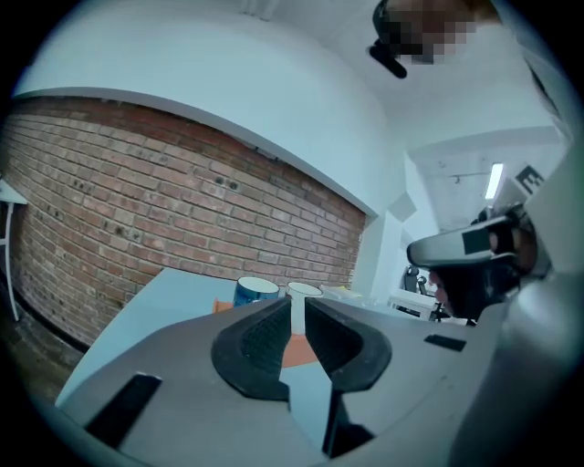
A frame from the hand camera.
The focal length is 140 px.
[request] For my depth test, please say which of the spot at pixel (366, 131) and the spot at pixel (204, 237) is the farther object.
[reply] the spot at pixel (366, 131)
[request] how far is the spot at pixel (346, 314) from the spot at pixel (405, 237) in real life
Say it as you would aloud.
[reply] two hundred centimetres
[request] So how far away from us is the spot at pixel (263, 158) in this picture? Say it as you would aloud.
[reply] sixty-six centimetres
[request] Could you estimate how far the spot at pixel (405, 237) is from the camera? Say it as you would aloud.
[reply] one hundred fifty centimetres
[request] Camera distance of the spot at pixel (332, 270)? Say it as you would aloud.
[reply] ninety-four centimetres
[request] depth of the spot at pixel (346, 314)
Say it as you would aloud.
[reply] eight centimetres
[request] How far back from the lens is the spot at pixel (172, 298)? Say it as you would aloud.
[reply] twenty-nine centimetres
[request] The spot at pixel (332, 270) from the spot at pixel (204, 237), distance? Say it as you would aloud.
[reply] eighty-two centimetres
